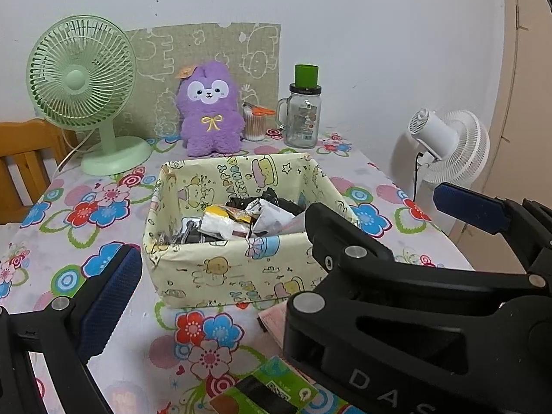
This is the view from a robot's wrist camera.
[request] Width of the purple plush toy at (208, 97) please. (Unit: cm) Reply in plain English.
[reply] The purple plush toy at (208, 97) is approximately 12.4 centimeters in width.
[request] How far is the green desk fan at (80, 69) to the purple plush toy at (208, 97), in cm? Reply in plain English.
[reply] From the green desk fan at (80, 69) to the purple plush toy at (208, 97) it is 27.5 centimeters.
